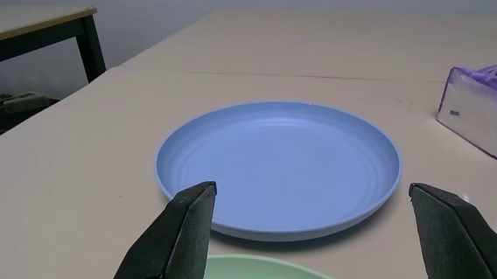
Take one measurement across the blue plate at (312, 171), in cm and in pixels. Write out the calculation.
Physical span: about 17.5 cm
Endpoints: (156, 171), (401, 171)
Apparent span = 401 - 156 = 245 px
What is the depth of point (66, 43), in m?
1.655
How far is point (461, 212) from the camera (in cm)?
8.9
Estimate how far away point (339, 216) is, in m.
0.229
